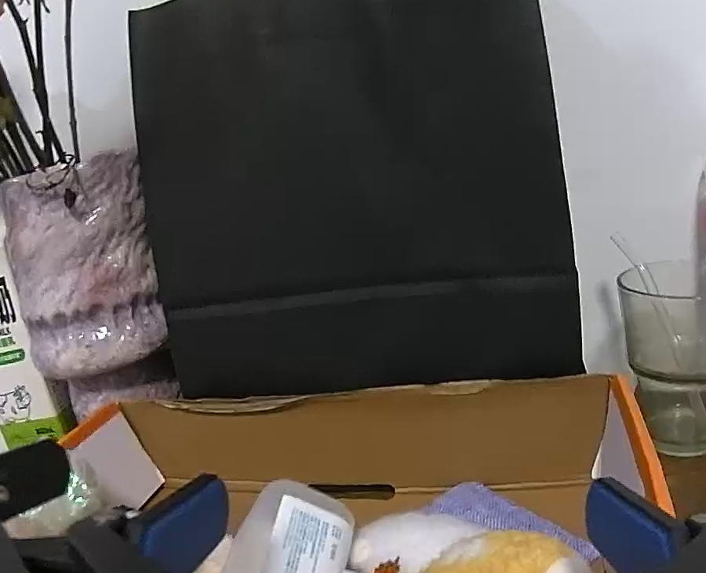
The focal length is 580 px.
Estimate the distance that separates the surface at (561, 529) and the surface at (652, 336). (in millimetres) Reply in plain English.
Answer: About 122 mm, straight-line.
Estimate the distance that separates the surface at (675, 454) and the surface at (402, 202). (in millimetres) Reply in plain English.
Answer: About 228 mm, straight-line.
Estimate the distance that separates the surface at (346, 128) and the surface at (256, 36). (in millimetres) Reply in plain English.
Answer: About 81 mm, straight-line.
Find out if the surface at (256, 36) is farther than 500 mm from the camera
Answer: No.
